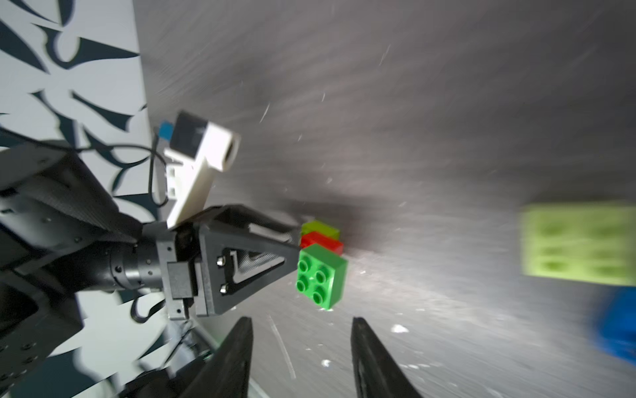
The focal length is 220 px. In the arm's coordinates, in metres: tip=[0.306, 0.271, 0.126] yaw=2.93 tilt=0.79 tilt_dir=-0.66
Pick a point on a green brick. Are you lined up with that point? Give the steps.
Green brick: pixel (321, 264)
Going straight down, the gripper lands at: (403, 253)
Error right in the picture ≈ -0.036 m
Error up in the picture ≈ -0.001 m
Picture right, in the arm's axes = (cos(yaw), sin(yaw)) = (cos(2.93), sin(2.93)) = (-0.978, 0.210)
Picture up, in the arm's axes = (-sin(yaw), cos(yaw)) = (-0.210, -0.978)
Move = error right · picture right + error up · picture up = -0.036 · (-0.978, 0.210) + (-0.001) · (-0.210, -0.978) = (0.035, -0.007) m
Target = tip + move = (0.306, 0.271) + (0.035, -0.007) = (0.341, 0.264) m
Distance to move = √(0.035² + (-0.007)²) = 0.036 m
Lined up (within 0.02 m)? 0.036 ≥ 0.02, so no
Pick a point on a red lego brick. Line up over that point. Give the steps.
Red lego brick: pixel (314, 236)
Going straight down, the gripper lands at: (403, 253)
Error right in the picture ≈ -0.064 m
Error up in the picture ≈ 0.007 m
Picture right, in the arm's axes = (cos(yaw), sin(yaw)) = (cos(2.93), sin(2.93)) = (-0.978, 0.210)
Picture up, in the arm's axes = (-sin(yaw), cos(yaw)) = (-0.210, -0.978)
Move = error right · picture right + error up · picture up = -0.064 · (-0.978, 0.210) + 0.007 · (-0.210, -0.978) = (0.061, -0.020) m
Target = tip + move = (0.306, 0.271) + (0.061, -0.020) = (0.367, 0.251) m
Distance to move = √(0.061² + (-0.020)²) = 0.064 m
Lined up before moving (within 0.02 m)? 0.064 ≥ 0.02, so no
